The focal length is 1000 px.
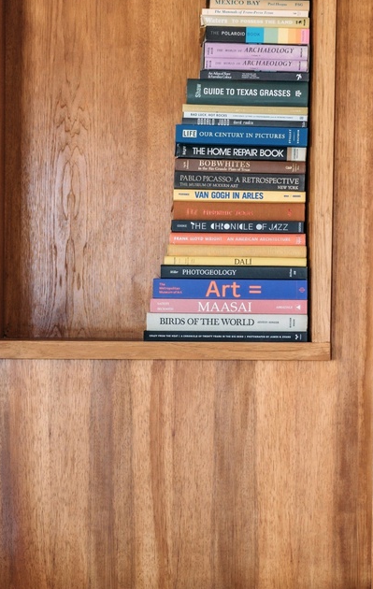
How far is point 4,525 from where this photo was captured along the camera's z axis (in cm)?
220

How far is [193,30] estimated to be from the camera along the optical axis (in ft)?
7.97

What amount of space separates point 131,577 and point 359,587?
1.71 ft

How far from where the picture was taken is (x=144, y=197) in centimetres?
241

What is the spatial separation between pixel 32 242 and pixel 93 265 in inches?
6.1

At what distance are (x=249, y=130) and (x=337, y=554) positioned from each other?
0.98m

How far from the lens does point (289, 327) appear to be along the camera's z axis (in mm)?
2256

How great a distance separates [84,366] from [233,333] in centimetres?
34

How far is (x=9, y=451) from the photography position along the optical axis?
2.21 m

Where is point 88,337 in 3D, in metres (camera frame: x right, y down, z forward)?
(-0.24, 0.11, 2.38)

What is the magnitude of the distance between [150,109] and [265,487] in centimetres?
93

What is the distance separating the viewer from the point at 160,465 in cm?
223

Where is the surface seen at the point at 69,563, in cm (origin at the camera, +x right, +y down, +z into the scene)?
(-26, 61, 220)

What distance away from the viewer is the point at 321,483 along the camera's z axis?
2253mm

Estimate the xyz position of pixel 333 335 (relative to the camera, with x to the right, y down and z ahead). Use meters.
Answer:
(0.33, 0.09, 2.28)

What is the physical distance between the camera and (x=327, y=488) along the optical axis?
7.40ft

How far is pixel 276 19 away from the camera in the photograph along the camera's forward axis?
2.29 m

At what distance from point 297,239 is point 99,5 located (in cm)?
74
